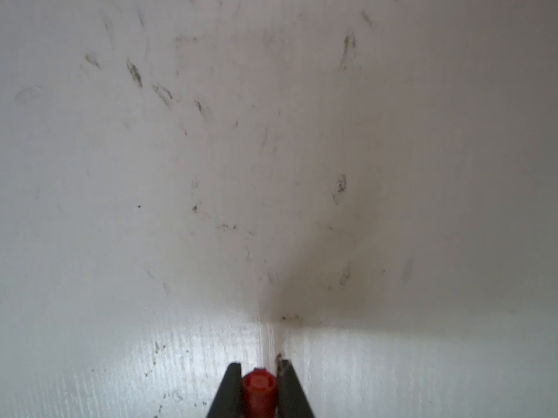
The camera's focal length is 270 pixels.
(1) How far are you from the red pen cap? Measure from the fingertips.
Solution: ~16 mm
